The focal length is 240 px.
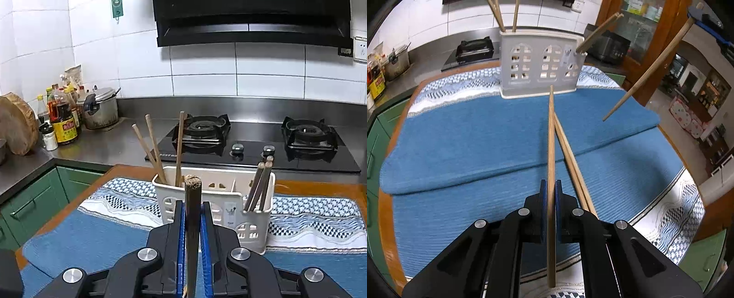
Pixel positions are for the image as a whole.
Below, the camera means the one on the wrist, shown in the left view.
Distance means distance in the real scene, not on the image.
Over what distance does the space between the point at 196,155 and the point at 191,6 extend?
2.146 ft

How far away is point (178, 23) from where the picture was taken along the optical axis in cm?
101.4

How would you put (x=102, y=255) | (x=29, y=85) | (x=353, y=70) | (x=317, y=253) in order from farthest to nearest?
(x=29, y=85) → (x=353, y=70) → (x=102, y=255) → (x=317, y=253)

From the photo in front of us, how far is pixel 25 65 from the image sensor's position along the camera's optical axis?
3.243 feet

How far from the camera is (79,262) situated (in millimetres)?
397

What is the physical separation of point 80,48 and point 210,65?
80.6 cm

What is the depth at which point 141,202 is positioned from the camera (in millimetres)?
576

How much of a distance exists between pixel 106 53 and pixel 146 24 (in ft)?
0.989

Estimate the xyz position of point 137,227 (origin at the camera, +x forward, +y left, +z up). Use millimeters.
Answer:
(491, 98, -169)

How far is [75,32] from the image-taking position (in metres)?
1.242

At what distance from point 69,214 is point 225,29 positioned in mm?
941

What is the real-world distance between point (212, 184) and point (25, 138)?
933mm

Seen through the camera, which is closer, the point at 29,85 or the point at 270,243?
the point at 270,243

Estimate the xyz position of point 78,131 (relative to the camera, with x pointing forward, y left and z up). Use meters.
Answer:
(1.163, 0.550, 0.090)

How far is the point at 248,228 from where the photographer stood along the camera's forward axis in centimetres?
36.4

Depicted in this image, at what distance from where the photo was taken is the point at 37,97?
1.030 meters

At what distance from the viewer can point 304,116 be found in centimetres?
102.3

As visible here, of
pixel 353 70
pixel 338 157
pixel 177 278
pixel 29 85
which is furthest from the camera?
pixel 29 85

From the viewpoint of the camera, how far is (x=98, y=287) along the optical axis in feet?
0.224

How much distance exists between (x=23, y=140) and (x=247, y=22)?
3.746 ft

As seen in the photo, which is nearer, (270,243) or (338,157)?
(270,243)

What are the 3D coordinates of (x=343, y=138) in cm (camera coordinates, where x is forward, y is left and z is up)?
(84.6, -66.9, 4.5)

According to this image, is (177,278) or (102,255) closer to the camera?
(177,278)
